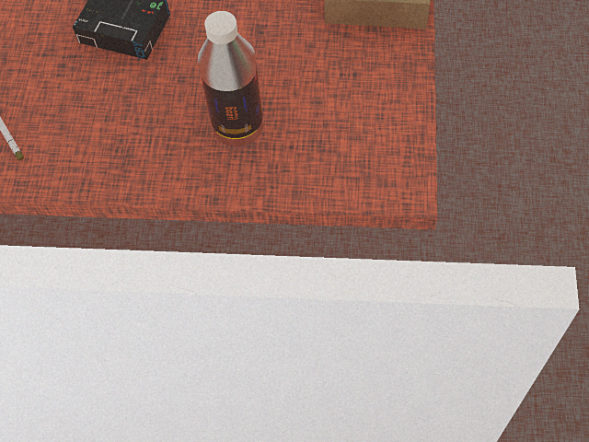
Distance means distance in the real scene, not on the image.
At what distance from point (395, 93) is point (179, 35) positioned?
267mm

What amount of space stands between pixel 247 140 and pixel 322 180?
95mm

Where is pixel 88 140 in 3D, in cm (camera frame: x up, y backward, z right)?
(8.9, -98.5, -22.8)

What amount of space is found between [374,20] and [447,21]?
4.197 ft

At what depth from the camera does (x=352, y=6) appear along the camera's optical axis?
40.20 inches

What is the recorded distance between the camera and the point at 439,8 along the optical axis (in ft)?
7.455

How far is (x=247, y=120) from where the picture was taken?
93.6 cm

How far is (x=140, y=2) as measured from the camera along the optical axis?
1.040 metres

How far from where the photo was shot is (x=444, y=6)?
7.463 ft

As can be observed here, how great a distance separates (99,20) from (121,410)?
60.2 centimetres

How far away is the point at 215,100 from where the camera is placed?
905 millimetres

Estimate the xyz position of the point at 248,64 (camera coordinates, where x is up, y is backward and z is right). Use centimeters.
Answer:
(15.4, -87.2, -4.6)

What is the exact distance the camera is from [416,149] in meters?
0.962

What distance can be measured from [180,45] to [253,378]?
2.109 feet

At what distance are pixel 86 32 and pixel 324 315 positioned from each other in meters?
0.727

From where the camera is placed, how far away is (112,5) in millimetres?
1039

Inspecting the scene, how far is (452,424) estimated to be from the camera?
539 mm

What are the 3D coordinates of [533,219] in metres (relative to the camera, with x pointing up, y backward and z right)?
(0.003, -1.969, 0.537)
